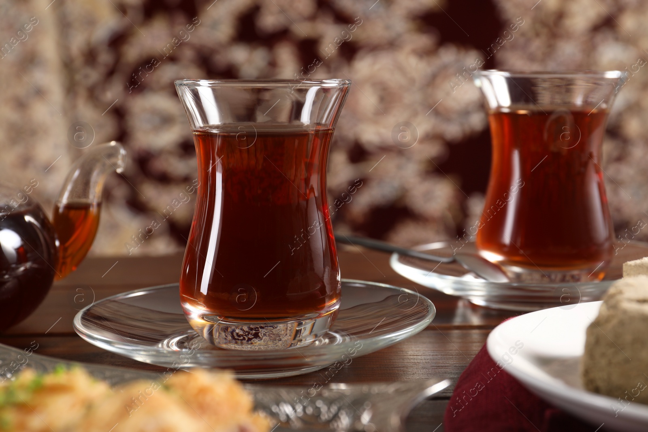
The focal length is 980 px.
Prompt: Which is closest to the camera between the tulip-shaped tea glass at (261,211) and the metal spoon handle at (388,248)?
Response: The tulip-shaped tea glass

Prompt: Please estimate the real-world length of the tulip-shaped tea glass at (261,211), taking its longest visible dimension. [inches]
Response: 3.3 inches

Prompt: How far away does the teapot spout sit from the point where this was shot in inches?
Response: 15.7 inches

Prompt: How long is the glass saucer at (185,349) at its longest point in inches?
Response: 4.4 inches

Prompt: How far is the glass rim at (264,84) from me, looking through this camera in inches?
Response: 12.0 inches

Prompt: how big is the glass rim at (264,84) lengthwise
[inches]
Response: 2.1 inches

